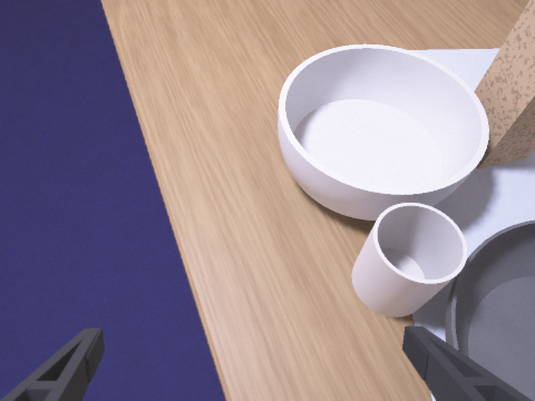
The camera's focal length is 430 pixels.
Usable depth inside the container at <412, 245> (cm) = 4.1
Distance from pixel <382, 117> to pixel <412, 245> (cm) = 9.2
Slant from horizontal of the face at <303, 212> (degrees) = 0
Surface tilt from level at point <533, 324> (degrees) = 0
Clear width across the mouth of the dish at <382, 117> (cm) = 9.9
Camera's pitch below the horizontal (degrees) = 57
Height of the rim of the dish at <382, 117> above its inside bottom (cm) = 3.4
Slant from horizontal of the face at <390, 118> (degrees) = 0
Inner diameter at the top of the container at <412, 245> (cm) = 3.5
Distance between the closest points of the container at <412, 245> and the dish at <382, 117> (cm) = 0.6
